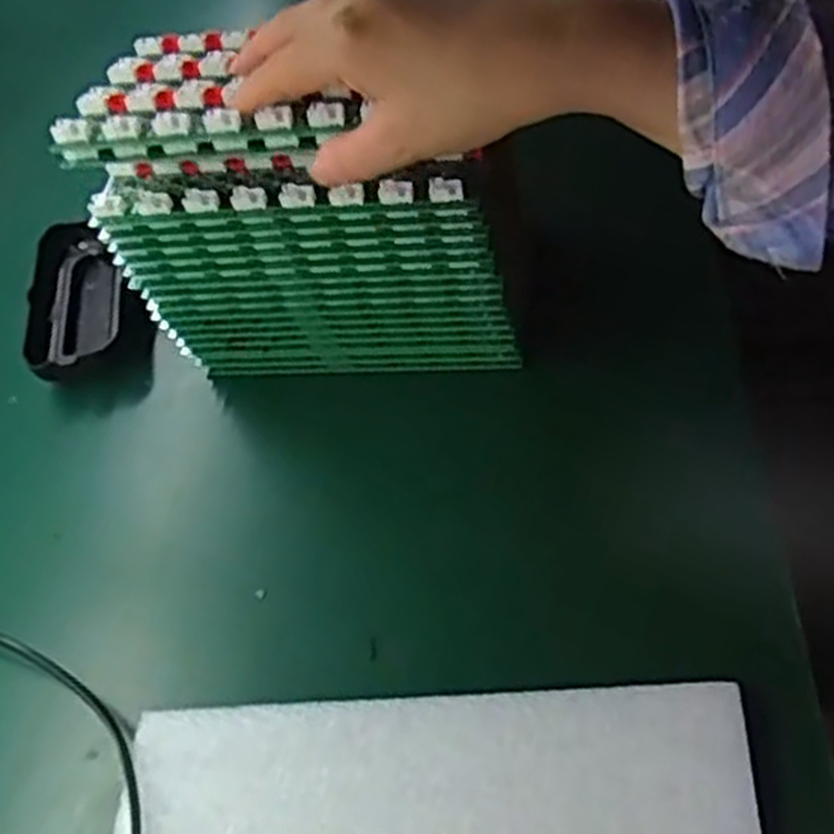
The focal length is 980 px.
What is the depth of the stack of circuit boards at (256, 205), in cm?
48.5
